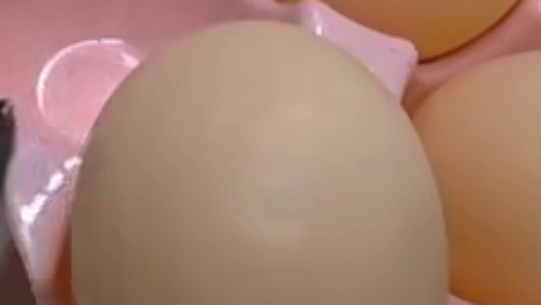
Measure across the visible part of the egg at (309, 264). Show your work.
Physical span ≈ 4.0 cm
Opposite edges: (67, 264), (446, 264)
Span in the image = 446 - 67 = 379 px
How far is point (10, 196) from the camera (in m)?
0.102
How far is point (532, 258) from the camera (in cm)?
11.3
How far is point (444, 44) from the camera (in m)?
0.134
